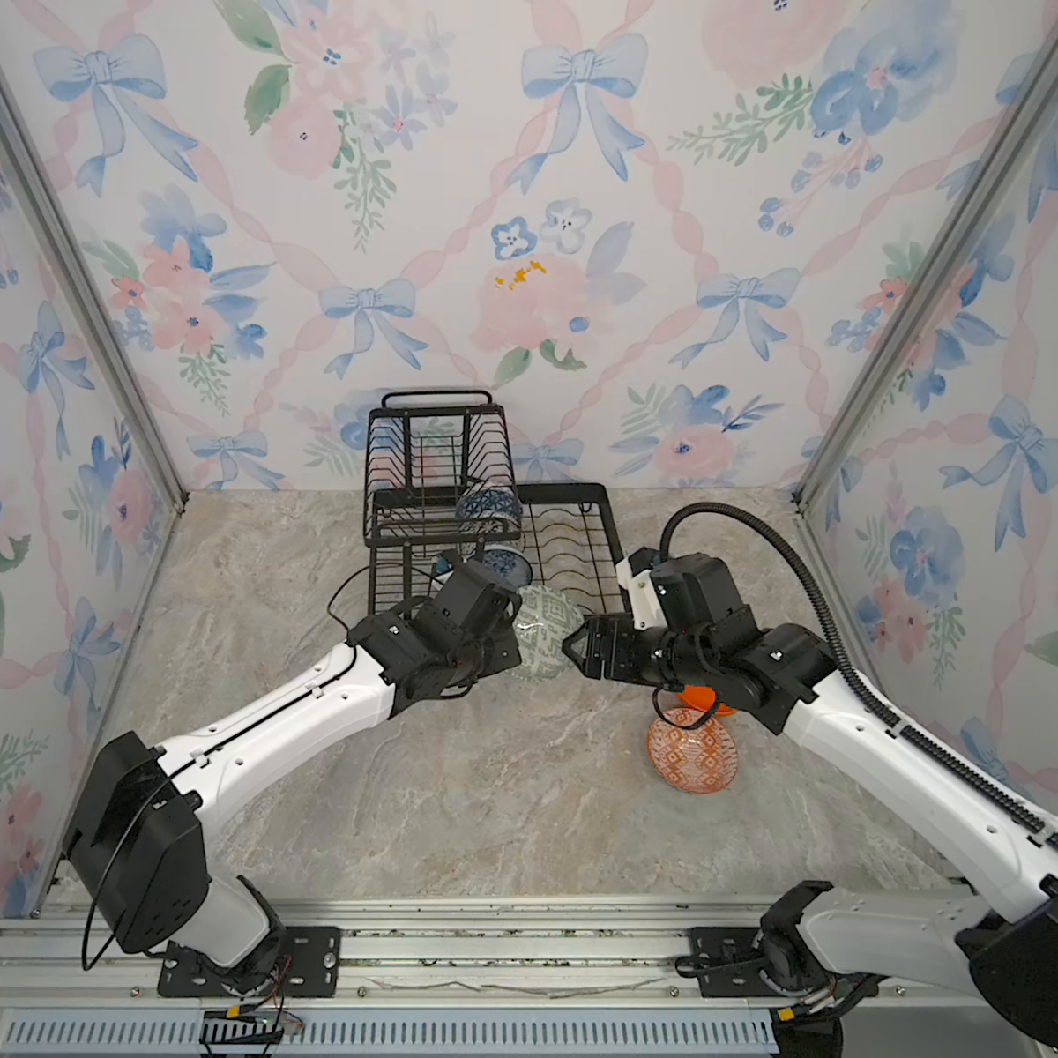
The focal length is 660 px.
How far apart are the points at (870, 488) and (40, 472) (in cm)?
124.9
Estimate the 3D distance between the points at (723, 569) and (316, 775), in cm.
60.0
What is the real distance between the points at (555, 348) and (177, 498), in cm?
74.1
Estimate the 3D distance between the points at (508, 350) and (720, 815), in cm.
73.8
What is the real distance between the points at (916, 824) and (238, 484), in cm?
112.3
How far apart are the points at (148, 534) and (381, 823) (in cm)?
68.1
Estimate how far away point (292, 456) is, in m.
1.202
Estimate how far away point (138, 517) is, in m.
1.143
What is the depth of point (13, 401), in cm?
83.0
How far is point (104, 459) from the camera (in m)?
1.033
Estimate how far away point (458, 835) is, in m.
0.849
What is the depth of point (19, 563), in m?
0.813
